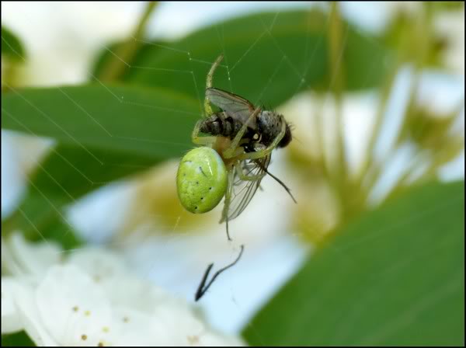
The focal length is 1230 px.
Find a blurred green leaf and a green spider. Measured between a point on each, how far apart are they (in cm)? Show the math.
Blurred green leaf: pixel (259, 57), depth ≈ 10.6 cm
Green spider: pixel (229, 153), depth ≈ 8.1 cm
Offset in the image plane ≈ 0.9 cm
Depth offset = 10.6 - 8.1 = 2.5 cm
Total distance = √(offset in the image plane² + depth offset²) = √(0.9² + 2.5²) = 2.7 cm
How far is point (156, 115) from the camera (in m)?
0.094
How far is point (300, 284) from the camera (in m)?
0.103
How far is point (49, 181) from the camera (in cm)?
11.0
